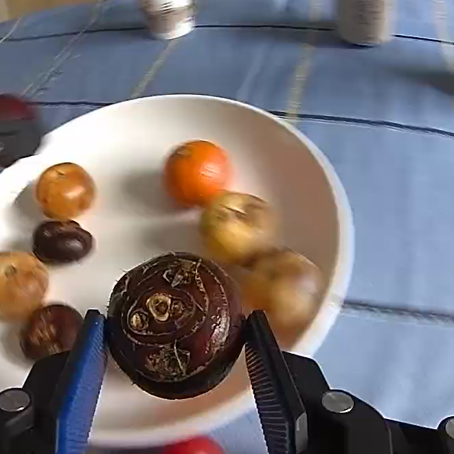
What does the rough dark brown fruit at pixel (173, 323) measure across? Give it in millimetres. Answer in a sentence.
The rough dark brown fruit at pixel (173, 323) is approximately 38 millimetres in width.
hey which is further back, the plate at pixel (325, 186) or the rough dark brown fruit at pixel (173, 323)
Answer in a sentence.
Of the pair the plate at pixel (325, 186) and the rough dark brown fruit at pixel (173, 323), the one farther out is the plate.
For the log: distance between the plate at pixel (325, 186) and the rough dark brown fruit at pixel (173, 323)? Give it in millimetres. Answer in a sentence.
The distance separating the plate at pixel (325, 186) and the rough dark brown fruit at pixel (173, 323) is roughly 165 millimetres.
